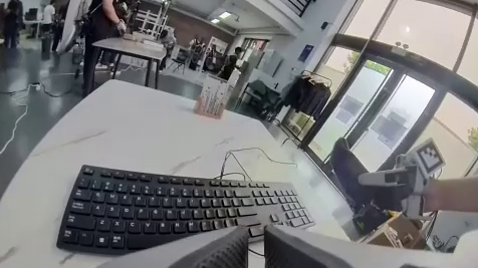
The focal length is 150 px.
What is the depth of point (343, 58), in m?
2.727
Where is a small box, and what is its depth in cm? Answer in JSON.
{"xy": [209, 99], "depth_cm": 50.7}
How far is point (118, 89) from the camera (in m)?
0.375
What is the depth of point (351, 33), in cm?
256.0
